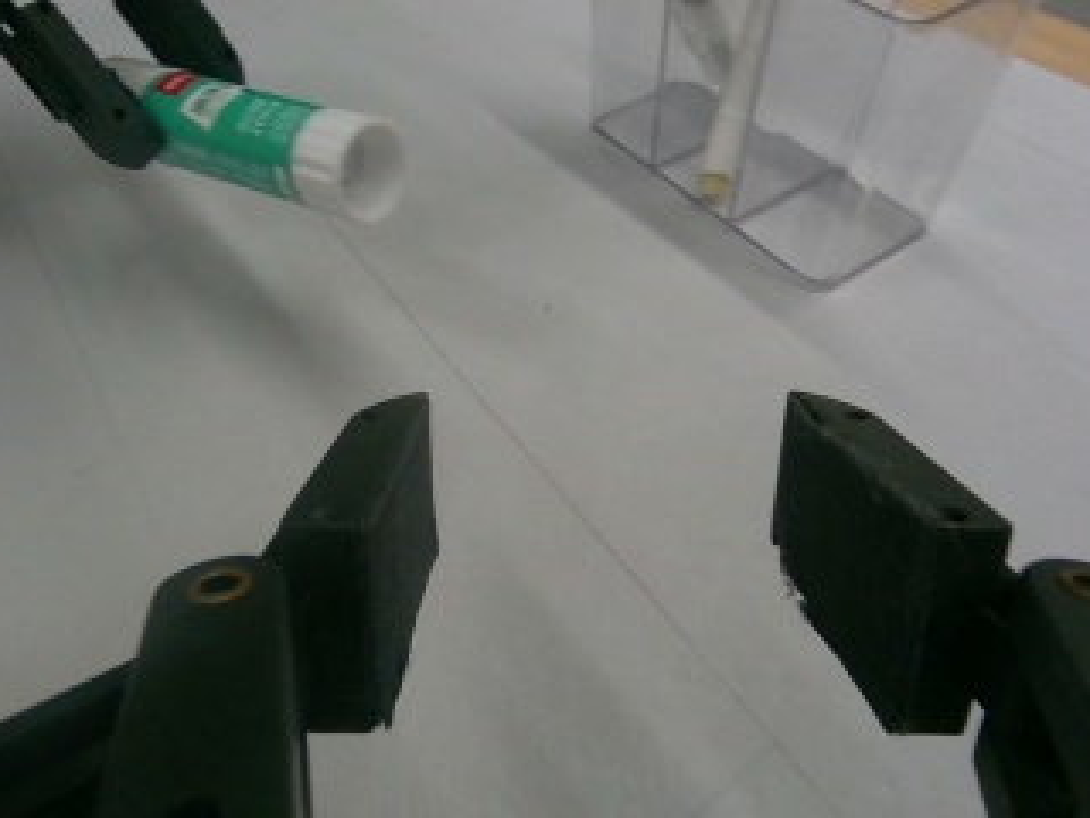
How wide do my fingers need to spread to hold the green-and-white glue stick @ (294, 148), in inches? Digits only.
0.9
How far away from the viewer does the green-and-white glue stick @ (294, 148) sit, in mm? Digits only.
173
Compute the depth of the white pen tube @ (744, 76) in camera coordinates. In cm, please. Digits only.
22.0
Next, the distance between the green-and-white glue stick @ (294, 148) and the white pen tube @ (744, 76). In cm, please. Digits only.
13.3
